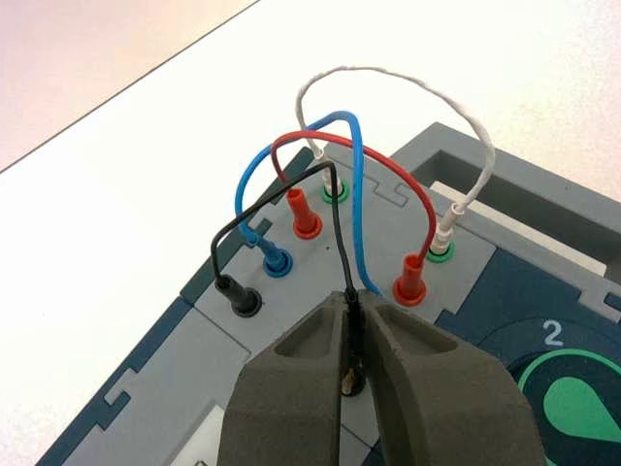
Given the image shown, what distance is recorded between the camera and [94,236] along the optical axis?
328mm

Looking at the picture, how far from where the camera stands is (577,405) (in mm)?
133

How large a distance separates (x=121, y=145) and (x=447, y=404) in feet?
1.196

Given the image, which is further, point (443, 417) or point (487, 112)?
point (487, 112)

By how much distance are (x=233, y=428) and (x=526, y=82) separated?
0.348 metres

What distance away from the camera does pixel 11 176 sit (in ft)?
1.226

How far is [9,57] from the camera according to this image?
32.7 centimetres

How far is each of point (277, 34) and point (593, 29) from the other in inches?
10.66

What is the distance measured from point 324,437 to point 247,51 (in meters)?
0.386

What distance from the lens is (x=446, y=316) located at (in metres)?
0.173

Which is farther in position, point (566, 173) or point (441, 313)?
point (566, 173)

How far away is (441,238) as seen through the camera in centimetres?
16.9

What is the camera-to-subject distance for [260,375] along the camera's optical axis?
81 mm

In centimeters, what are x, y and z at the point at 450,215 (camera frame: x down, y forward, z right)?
(-0.7, 15.5, 5.2)

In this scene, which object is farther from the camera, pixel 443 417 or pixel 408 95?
pixel 408 95

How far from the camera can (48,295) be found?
312 millimetres

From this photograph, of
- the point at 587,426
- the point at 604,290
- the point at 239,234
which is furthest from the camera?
the point at 239,234

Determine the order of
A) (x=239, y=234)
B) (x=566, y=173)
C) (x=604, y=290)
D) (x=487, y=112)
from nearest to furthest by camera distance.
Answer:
1. (x=604, y=290)
2. (x=239, y=234)
3. (x=566, y=173)
4. (x=487, y=112)

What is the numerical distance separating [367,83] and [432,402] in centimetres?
32.1

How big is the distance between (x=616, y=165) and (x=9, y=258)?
455mm

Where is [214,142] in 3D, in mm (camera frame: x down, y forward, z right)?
(-75, 350, -78)

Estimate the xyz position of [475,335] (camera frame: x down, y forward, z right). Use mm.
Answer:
(42, 168, 67)

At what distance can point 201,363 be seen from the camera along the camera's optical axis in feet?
0.598
